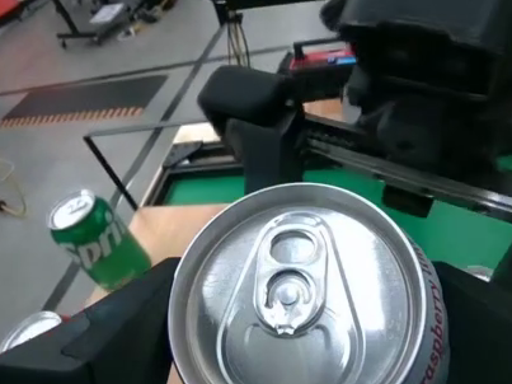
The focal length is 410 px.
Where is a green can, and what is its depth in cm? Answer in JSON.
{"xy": [90, 233], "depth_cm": 41.2}
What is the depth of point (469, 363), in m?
0.085
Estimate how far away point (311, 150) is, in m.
0.178
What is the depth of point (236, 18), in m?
0.996
